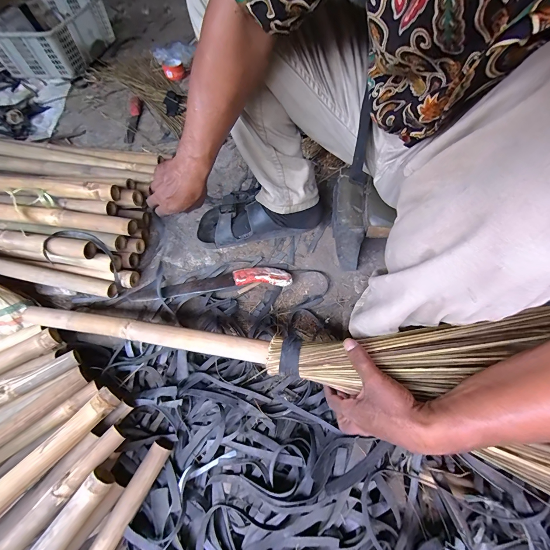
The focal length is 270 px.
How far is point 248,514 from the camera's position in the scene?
43.4cm

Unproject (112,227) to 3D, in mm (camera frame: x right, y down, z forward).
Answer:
(-329, -96, 557)

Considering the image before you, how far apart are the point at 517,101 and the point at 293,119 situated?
1.356 feet

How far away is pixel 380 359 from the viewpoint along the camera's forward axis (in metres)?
0.37

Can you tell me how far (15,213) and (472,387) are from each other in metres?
0.81

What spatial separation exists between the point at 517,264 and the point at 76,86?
1.54m

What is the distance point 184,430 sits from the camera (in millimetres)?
522

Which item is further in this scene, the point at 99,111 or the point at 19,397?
the point at 99,111

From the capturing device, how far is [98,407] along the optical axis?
0.45 metres

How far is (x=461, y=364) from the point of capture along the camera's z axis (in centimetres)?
33.0

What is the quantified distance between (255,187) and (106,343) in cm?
51.9

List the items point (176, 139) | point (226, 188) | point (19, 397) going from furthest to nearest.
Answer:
point (176, 139), point (226, 188), point (19, 397)

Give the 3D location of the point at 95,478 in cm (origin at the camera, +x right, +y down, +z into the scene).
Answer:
(-27.6, 31.3, 42.0)

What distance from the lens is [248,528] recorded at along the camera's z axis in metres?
0.43

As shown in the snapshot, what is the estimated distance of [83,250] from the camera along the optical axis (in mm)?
533

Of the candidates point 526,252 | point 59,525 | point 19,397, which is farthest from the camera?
point 19,397

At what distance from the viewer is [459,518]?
40.5 cm

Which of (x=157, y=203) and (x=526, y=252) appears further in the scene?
(x=157, y=203)

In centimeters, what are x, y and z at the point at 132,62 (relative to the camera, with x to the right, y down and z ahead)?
(-64.5, -96.6, 124.2)

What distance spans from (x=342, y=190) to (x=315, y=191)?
7.3 centimetres

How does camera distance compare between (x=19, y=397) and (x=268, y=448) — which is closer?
(x=268, y=448)

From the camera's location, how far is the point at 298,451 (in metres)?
0.45

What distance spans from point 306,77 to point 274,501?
64.5 centimetres
